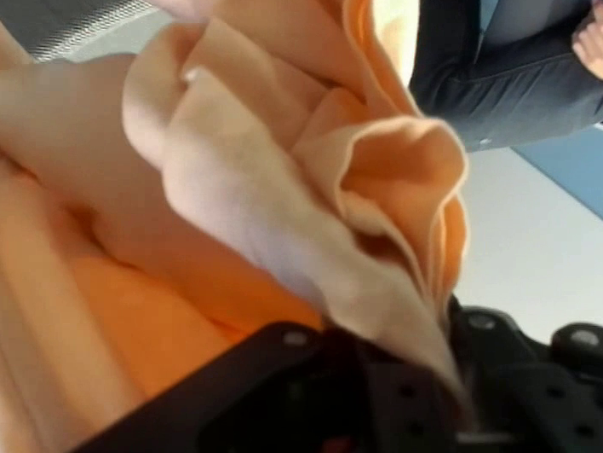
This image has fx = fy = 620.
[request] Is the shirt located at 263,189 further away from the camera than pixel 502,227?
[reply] No
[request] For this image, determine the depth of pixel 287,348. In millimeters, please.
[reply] 117mm
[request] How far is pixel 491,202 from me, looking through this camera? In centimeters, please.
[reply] 194.6cm
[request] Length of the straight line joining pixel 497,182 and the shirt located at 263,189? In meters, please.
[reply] 1.952m
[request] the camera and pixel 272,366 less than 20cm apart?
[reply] Yes
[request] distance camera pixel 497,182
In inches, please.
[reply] 77.9in
